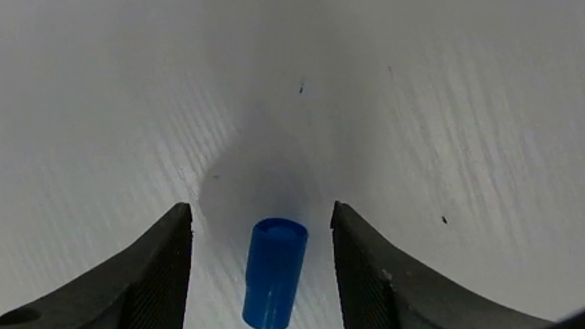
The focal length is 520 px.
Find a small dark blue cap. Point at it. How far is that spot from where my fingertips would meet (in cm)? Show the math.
Where the fingertips would meet: at (260, 216), depth ~ 14.9 cm
Small dark blue cap: at (277, 249), depth ~ 15.0 cm
Forward = object depth - fingertip depth = 15.0 - 14.9 = 0.1 cm
Right of the fingertips ~ 0.5 cm
Down from the fingertips ~ 1.0 cm
Distance = sqrt(forward**2 + right**2 + down**2) = sqrt(0.1**2 + 0.5**2 + 1.0**2) = 1.1 cm
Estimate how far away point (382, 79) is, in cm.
14.9
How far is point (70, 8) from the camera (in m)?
0.156
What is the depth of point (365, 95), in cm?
15.0
